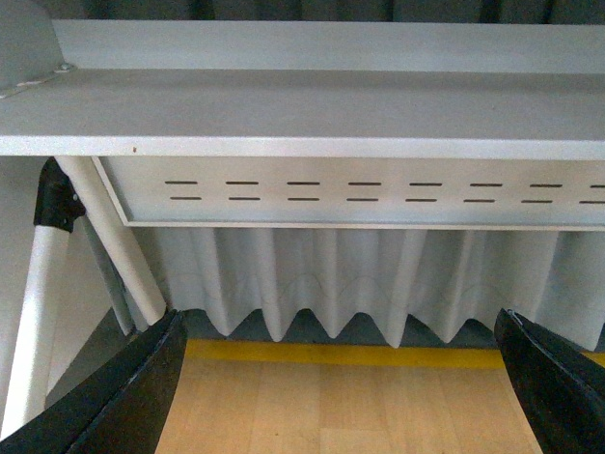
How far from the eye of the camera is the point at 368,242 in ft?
2.388

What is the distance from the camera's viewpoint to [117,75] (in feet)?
1.610

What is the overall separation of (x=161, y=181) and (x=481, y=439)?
0.657 meters

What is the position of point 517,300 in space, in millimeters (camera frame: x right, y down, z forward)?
(392, 135, 697)

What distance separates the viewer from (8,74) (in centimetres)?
43.1

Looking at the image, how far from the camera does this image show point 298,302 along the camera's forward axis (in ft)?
2.591

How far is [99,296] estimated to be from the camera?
0.702m

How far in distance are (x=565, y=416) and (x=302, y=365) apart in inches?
28.99

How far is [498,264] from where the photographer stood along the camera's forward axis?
720 mm

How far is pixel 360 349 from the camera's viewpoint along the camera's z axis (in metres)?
0.806

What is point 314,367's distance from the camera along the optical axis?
0.765m

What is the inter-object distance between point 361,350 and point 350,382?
0.084 metres

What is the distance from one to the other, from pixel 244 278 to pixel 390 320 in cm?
30.0

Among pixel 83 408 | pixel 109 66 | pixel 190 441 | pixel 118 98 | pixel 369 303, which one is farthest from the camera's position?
pixel 369 303

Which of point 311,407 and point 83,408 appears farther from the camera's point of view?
point 311,407

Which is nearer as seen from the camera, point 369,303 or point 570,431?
point 570,431

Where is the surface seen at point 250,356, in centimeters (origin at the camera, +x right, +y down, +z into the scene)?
(-10.7, 26.7, 78.9)

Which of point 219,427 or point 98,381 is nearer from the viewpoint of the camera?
point 98,381

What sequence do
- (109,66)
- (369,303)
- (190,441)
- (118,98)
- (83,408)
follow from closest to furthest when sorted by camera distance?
(83,408)
(118,98)
(109,66)
(190,441)
(369,303)

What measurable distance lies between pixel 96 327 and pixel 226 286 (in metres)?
0.242

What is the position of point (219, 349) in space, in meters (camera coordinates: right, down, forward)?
(-0.175, 0.257, 0.805)

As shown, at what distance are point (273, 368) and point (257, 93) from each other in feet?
1.769

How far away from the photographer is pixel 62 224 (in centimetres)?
49.2
